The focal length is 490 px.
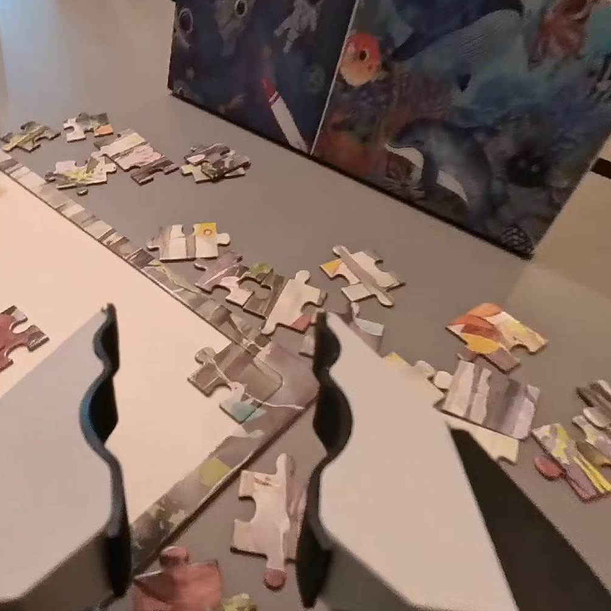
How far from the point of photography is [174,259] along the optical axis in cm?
27.4

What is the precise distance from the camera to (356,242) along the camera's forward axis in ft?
0.979

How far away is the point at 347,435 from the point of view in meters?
0.091

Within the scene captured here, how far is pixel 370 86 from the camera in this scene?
321 millimetres

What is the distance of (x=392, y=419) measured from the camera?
0.311 feet

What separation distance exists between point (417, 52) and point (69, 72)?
306 millimetres

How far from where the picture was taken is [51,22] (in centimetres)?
51.0

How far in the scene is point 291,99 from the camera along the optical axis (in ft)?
1.155

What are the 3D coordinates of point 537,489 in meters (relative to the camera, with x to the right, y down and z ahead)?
(0.087, 0.073, 0.202)

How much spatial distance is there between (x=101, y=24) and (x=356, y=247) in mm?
411

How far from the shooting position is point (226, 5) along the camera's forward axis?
35.9cm

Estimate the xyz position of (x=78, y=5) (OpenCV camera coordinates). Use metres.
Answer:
(-0.255, -0.328, 0.547)

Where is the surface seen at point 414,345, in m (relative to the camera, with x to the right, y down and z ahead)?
(0.049, 0.021, 0.248)

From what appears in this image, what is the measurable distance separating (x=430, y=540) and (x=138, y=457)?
0.487 ft

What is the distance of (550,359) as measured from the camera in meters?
0.250
